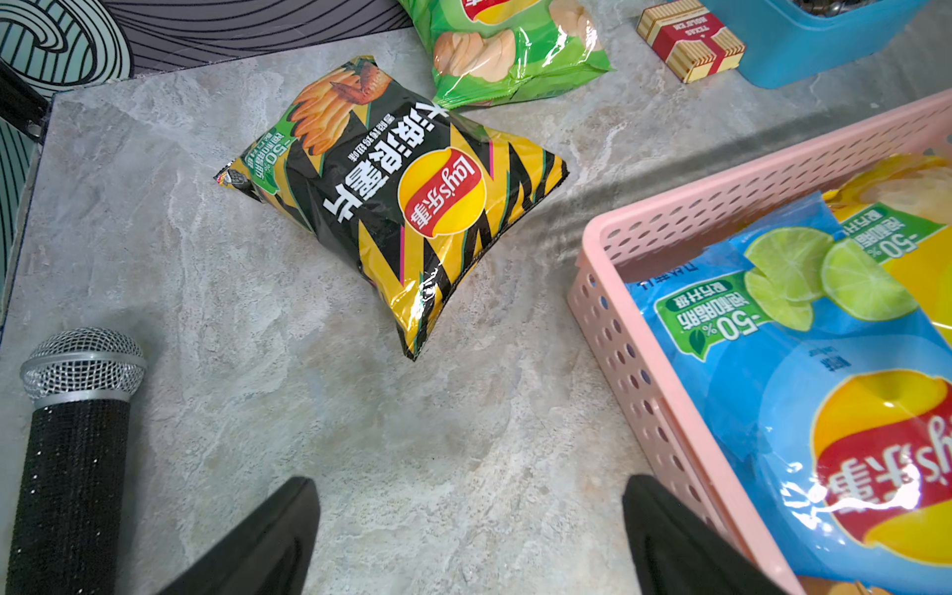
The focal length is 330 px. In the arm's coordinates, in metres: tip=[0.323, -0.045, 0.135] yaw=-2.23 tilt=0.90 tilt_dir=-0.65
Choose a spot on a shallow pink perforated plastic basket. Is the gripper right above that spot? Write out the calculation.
Shallow pink perforated plastic basket: at (689, 217)
Spot straight below the gripper: (472, 477)
Gap right in the image ≈ 0.144 m
Gap up in the image ≈ 0.146 m
Image right, in the arm's axes = (cos(yaw), sin(yaw)) = (cos(-2.23), sin(-2.23)) = (-0.612, -0.790)
Image up, in the arm's axes = (-sin(yaw), cos(yaw)) = (0.790, -0.612)
Move = gap right × image right + gap up × image up = 0.144 × (-0.612, -0.790) + 0.146 × (0.790, -0.612) = (0.027, -0.203) m
New position = tip + move = (0.323, -0.045) + (0.027, -0.203) = (0.350, -0.248) m
Distance to move = √(0.027² + (-0.203)²) = 0.205 m
Lined up (within 0.02 m)? 0.205 ≥ 0.02, so no
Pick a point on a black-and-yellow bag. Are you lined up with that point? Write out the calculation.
Black-and-yellow bag: at (404, 184)
Spot straight below the gripper: (472, 477)
Gap right in the image ≈ -0.042 m
Gap up in the image ≈ 0.160 m
Image right, in the arm's axes = (cos(yaw), sin(yaw)) = (cos(-2.23), sin(-2.23)) = (-0.612, -0.790)
Image up, in the arm's axes = (-sin(yaw), cos(yaw)) = (0.790, -0.612)
Move = gap right × image right + gap up × image up = -0.042 × (-0.612, -0.790) + 0.160 × (0.790, -0.612) = (0.152, -0.065) m
New position = tip + move = (0.323, -0.045) + (0.152, -0.065) = (0.475, -0.110) m
Distance to move = √(0.152² + (-0.065)²) = 0.165 m
Lined up (within 0.02 m)? 0.165 ≥ 0.02, so no
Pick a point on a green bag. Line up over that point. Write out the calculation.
Green bag: at (513, 50)
Spot straight below the gripper: (472, 477)
Gap right in the image ≈ 0.036 m
Gap up in the image ≈ 0.298 m
Image right, in the arm's axes = (cos(yaw), sin(yaw)) = (cos(-2.23), sin(-2.23)) = (-0.612, -0.790)
Image up, in the arm's axes = (-sin(yaw), cos(yaw)) = (0.790, -0.612)
Move = gap right × image right + gap up × image up = 0.036 × (-0.612, -0.790) + 0.298 × (0.790, -0.612) = (0.213, -0.211) m
New position = tip + move = (0.323, -0.045) + (0.213, -0.211) = (0.536, -0.256) m
Distance to move = √(0.213² + (-0.211)²) = 0.300 m
Lined up before moving (within 0.02 m)? 0.300 ≥ 0.02, so no
